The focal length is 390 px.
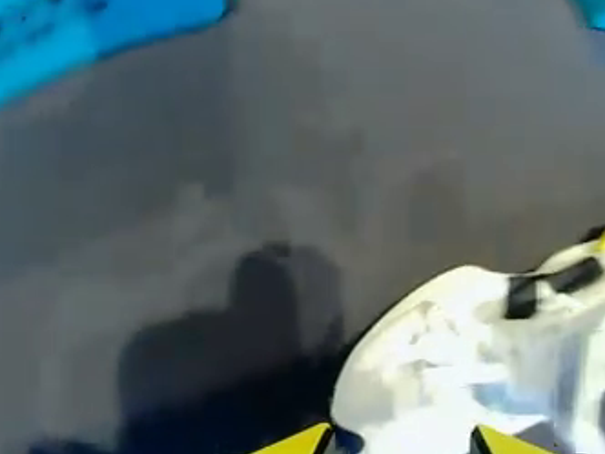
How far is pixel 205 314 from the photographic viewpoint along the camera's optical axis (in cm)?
23.6

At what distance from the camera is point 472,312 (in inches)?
7.83

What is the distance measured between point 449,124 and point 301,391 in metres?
0.221

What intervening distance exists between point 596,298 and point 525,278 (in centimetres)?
5.2

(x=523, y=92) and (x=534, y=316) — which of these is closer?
(x=534, y=316)

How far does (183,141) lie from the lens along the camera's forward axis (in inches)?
9.96

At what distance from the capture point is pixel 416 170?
0.266 m

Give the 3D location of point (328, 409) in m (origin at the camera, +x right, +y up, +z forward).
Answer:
(0.013, -0.118, 0.232)

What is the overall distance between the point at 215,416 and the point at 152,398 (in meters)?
0.045

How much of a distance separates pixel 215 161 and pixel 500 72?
249mm

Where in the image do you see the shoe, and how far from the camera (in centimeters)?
[500, 354], 17.7 centimeters

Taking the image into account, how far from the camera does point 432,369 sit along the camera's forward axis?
0.182 meters

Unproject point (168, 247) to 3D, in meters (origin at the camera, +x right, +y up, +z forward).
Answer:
(-0.088, -0.010, 0.241)

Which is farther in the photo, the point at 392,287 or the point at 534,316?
the point at 392,287

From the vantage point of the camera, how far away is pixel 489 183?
27.2cm

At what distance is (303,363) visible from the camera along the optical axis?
236 millimetres

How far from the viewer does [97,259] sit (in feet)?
0.770

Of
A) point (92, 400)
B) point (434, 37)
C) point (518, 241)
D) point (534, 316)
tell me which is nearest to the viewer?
point (534, 316)
